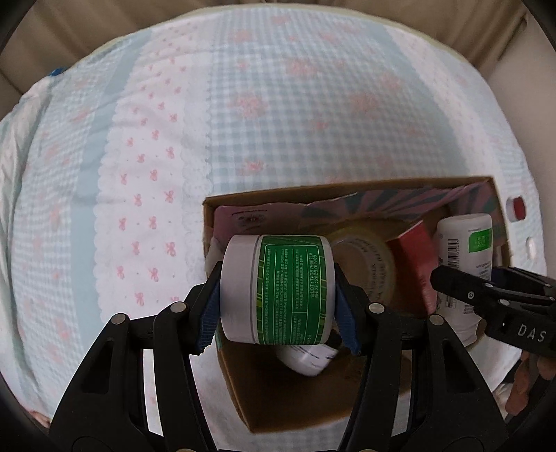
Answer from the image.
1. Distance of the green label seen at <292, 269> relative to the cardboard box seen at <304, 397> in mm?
about 139 mm
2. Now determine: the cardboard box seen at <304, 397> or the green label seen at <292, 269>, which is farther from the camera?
the cardboard box
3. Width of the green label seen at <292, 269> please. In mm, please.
about 34 mm
